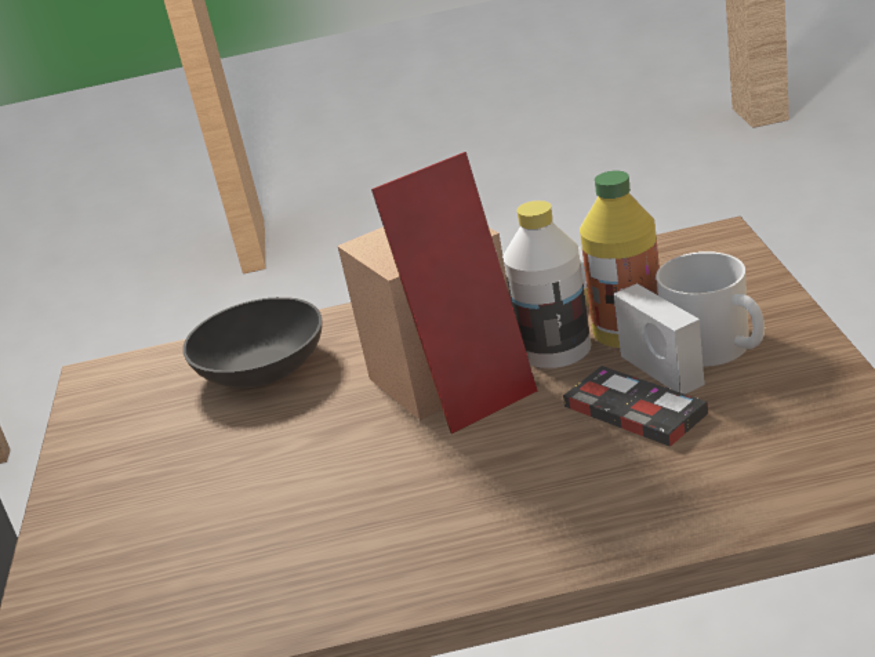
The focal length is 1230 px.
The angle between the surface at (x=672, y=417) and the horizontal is 1°.
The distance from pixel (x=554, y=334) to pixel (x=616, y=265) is 8.2 centimetres.
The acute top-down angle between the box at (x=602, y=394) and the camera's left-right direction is 45°.
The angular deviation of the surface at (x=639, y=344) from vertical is 1°.
